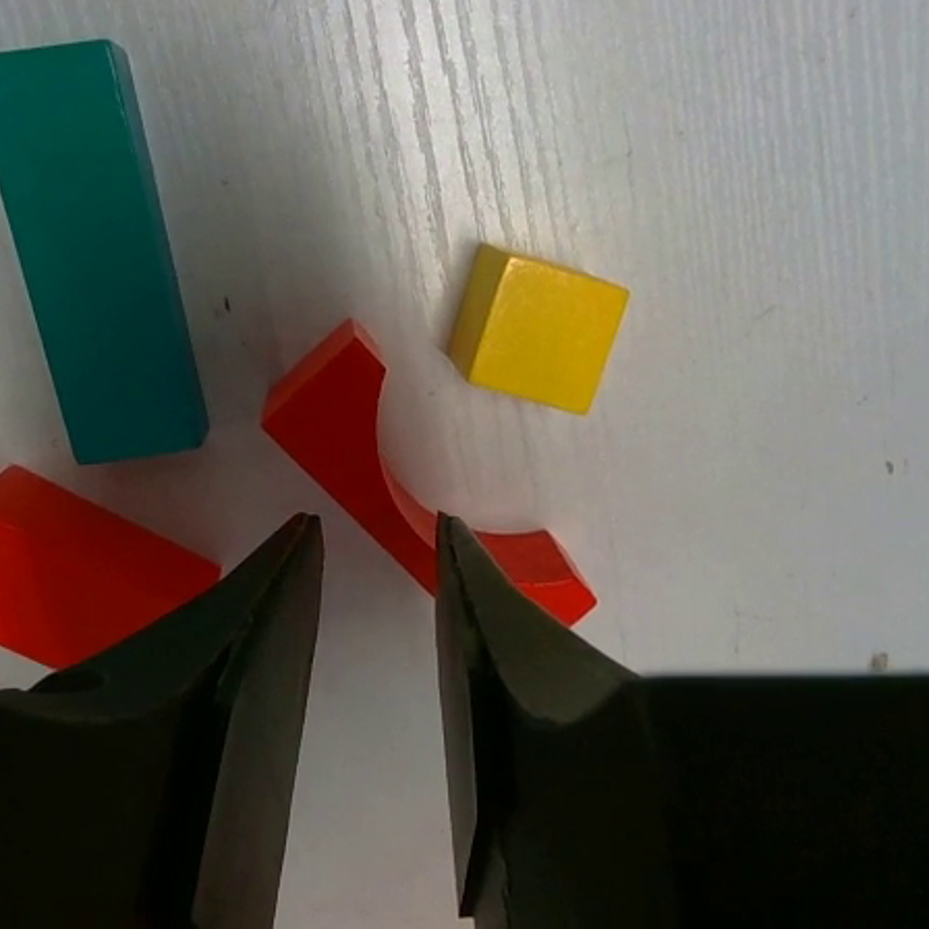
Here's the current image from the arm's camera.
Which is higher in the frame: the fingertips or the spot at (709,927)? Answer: the fingertips
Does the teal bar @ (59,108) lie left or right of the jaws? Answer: left
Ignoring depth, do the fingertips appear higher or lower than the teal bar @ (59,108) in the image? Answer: lower
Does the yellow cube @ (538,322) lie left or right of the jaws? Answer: right
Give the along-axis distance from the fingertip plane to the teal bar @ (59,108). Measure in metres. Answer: 0.052
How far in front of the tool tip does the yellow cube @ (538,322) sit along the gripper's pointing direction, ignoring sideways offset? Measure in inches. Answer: 1.2
